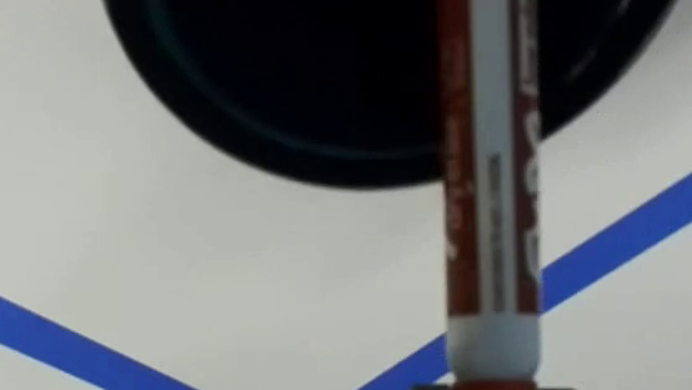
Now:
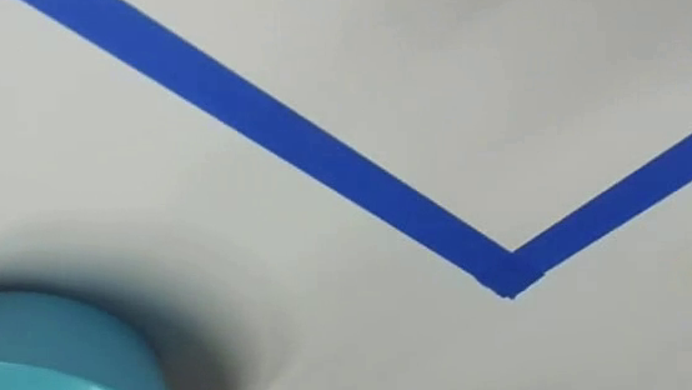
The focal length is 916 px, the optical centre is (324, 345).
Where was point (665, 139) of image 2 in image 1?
[427, 333]
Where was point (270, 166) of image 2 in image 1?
[24, 367]
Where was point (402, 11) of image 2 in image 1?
[149, 228]
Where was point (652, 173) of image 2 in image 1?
[418, 362]
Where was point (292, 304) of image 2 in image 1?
out of view
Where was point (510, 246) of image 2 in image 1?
out of view
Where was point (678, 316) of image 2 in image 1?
out of view
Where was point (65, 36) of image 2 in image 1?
out of view
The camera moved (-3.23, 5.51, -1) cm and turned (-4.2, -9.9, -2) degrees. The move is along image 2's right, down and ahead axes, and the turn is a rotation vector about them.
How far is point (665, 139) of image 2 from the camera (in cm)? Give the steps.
In image 1: (427, 333)
Lens distortion: small
Corrected for the turn = (427, 333) rotated by (4.2, 9.9, 2) degrees = (594, 270)
Parallax in y = 270 − 139 = 131 px
Pixels from centre = 270 − 345 = -75 px
Depth = (focal length × move down − pixels from centre × move ahead) / parallax = (916 × 5.51 − (-75) × (-1)) / 131 = (5047.16 − 75) / 131 = 4972.16 / 131 = 38.0 cm
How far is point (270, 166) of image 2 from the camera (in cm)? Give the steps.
In image 1: (24, 367)
Lens distortion: small
Corrected for the turn = (24, 367) rotated by (4.2, 9.9, 2) degrees = (192, 293)
Parallax in y = 293 − 166 = 127 px
Pixels from centre = 293 − 345 = -52 px
Depth = (focal length × move down − pixels from centre × move ahead) / parallax = (916 × 5.51 − (-52) × (-1)) / 127 = (5047.16 − 52) / 127 = 4995.16 / 127 = 39.3 cm
